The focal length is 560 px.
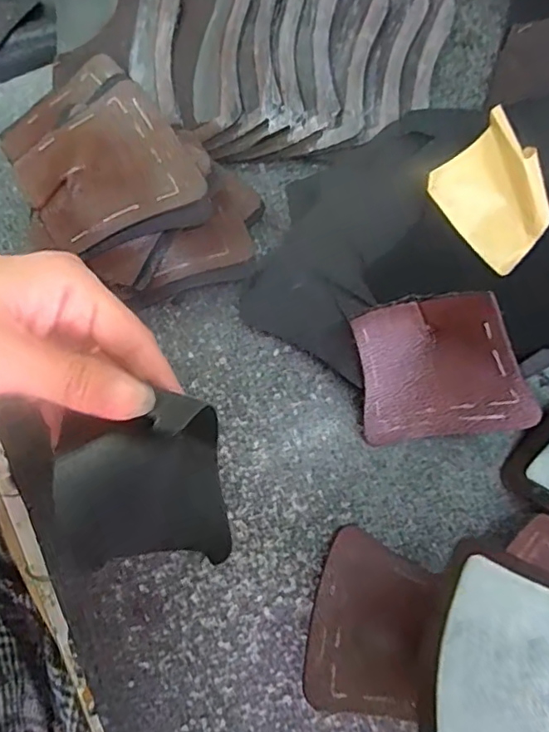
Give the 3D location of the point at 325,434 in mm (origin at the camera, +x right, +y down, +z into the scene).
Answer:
(24, 35, 300)

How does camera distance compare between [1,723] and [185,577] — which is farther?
[1,723]

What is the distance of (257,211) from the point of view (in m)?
0.303

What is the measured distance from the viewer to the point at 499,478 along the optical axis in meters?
0.306

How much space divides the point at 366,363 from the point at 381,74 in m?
0.170

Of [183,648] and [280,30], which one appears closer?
[183,648]

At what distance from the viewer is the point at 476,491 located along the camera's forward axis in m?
0.304

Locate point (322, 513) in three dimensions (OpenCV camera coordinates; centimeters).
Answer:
(2.3, 7.4, 29.4)

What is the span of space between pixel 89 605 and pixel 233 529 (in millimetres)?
80

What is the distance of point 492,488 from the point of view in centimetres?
30.5

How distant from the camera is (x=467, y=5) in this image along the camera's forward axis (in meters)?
0.344

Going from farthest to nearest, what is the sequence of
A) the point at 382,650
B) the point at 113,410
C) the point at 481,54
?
the point at 481,54 → the point at 382,650 → the point at 113,410

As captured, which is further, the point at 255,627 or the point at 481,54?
the point at 481,54

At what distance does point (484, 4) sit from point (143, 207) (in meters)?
0.248

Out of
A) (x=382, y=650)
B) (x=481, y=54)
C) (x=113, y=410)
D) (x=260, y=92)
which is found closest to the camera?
(x=113, y=410)

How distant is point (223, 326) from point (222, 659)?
16.6 centimetres

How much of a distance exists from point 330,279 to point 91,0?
0.222 metres

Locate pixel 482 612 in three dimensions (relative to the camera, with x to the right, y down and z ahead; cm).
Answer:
(7.0, 8.5, 20.7)

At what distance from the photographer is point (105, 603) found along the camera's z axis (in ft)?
0.908

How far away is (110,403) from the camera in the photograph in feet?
0.665

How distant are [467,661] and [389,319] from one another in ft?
0.452

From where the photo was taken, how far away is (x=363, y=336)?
27.2 cm

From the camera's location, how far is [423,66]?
0.330 m
